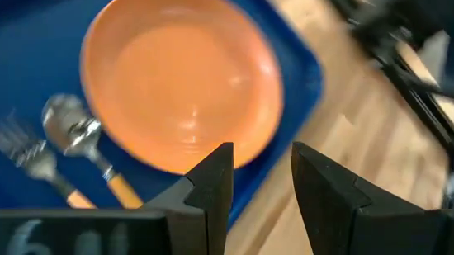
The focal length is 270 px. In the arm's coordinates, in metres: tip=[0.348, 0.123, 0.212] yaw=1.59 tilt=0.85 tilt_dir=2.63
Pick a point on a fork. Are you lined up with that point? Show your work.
Fork: at (12, 136)
Spot straight below the gripper: (149, 190)
Error right in the image: about -0.129 m
Error up in the image: about 0.043 m
Image right, in the arm's axes = (cos(yaw), sin(yaw)) = (cos(1.59), sin(1.59)) = (-0.019, 1.000)
Image up, in the arm's axes = (-sin(yaw), cos(yaw)) = (-1.000, -0.019)
Move = error right * image right + error up * image up = -0.129 * (-0.019, 1.000) + 0.043 * (-1.000, -0.019) = (-0.041, -0.130) m
Target = tip + move = (0.348, 0.123) + (-0.041, -0.130) = (0.307, -0.007) m
Length of the move = sqrt((-0.041)^2 + (-0.130)^2) = 0.136 m
Lined up (within 0.02 m)? 0.136 >= 0.02, so no
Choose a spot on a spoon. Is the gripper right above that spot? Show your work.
Spoon: at (73, 128)
Spot straight below the gripper: (149, 190)
Error right in the image: about -0.084 m
Error up in the image: about 0.059 m
Image right, in the arm's axes = (cos(yaw), sin(yaw)) = (cos(1.59), sin(1.59)) = (-0.019, 1.000)
Image up, in the arm's axes = (-sin(yaw), cos(yaw)) = (-1.000, -0.019)
Move = error right * image right + error up * image up = -0.084 * (-0.019, 1.000) + 0.059 * (-1.000, -0.019) = (-0.057, -0.085) m
Target = tip + move = (0.348, 0.123) + (-0.057, -0.085) = (0.291, 0.038) m
Length of the move = sqrt((-0.057)^2 + (-0.085)^2) = 0.102 m
Lined up (within 0.02 m)? 0.102 >= 0.02, so no
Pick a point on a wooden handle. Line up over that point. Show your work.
Wooden handle: at (122, 190)
Spot straight below the gripper: (149, 190)
Error right in the image: about -0.028 m
Error up in the image: about -0.001 m
Image right, in the arm's axes = (cos(yaw), sin(yaw)) = (cos(1.59), sin(1.59)) = (-0.019, 1.000)
Image up, in the arm's axes = (-sin(yaw), cos(yaw)) = (-1.000, -0.019)
Move = error right * image right + error up * image up = -0.028 * (-0.019, 1.000) + (-0.001) * (-1.000, -0.019) = (0.002, -0.028) m
Target = tip + move = (0.348, 0.123) + (0.002, -0.028) = (0.350, 0.095) m
Length of the move = sqrt(0.002^2 + (-0.028)^2) = 0.028 m
Lined up before the move (within 0.02 m)? 0.028 >= 0.02, so no
